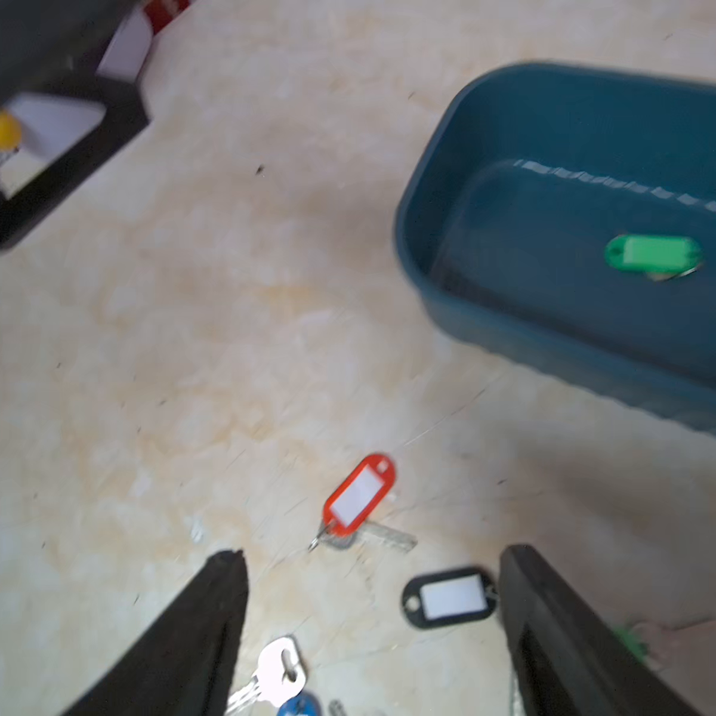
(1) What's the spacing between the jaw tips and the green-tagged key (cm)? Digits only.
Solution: 24.7
